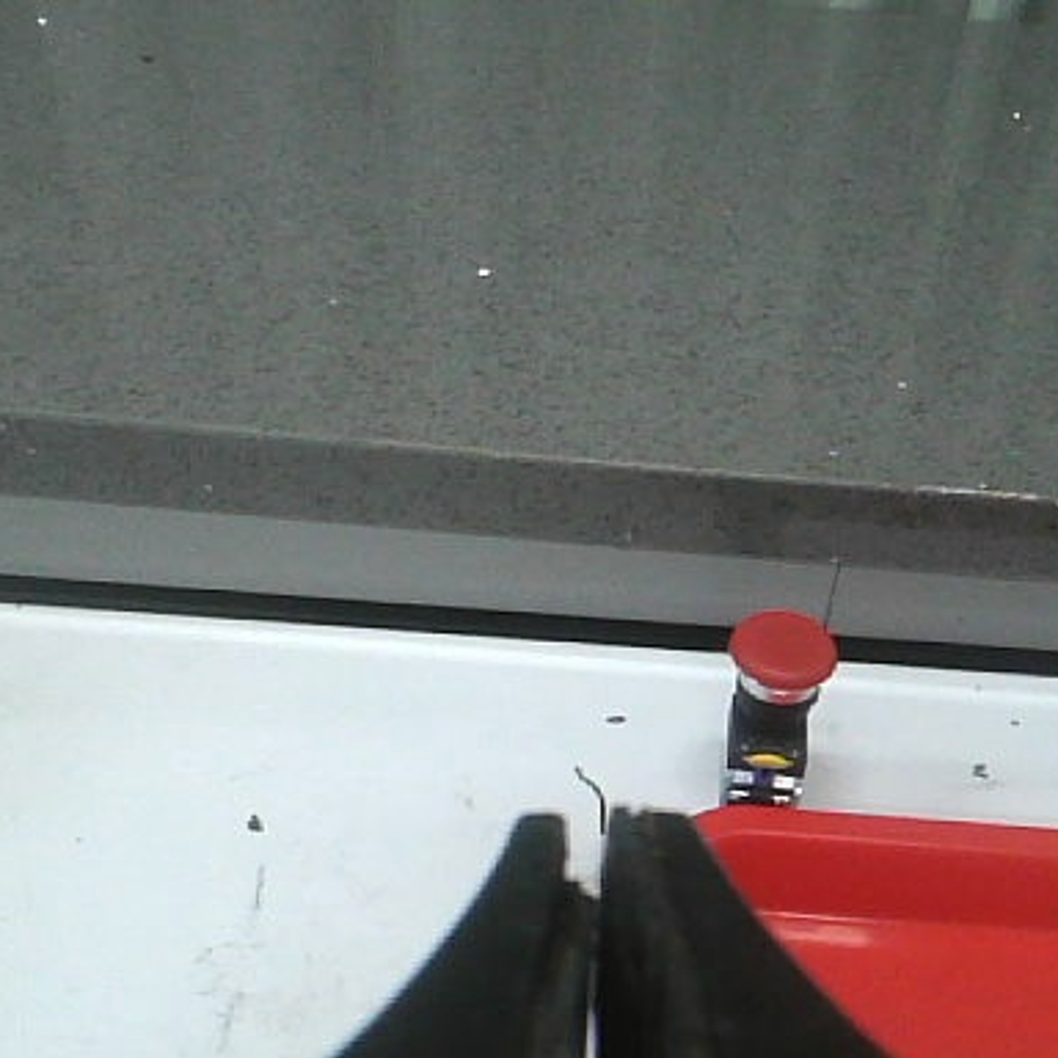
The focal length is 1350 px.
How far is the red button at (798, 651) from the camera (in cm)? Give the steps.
Actual size ≈ 3.7 cm
Edges: (731, 651), (836, 651)
Size in the image = 836 - 731 = 105 px
Depth = focal length × actual size / size in the image = 1350 × 3.7 / 105 = 47.6 cm
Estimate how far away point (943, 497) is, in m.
0.529
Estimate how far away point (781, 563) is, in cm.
56.4
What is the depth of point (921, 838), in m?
0.472
